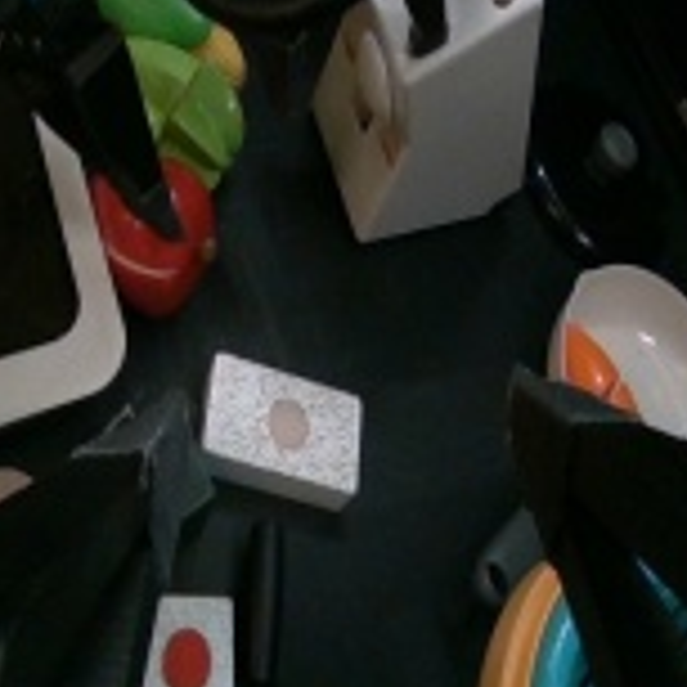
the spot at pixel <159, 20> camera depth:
15.2 inches.
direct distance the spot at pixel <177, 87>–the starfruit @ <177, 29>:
1.3 inches.
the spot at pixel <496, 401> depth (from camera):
16.8 inches.
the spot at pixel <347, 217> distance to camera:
17.3 inches.
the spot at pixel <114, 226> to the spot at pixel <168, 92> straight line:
2.5 inches.
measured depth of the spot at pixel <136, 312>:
14.3 inches.
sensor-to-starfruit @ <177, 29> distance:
15.3 inches.
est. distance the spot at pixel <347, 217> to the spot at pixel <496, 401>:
4.8 inches.
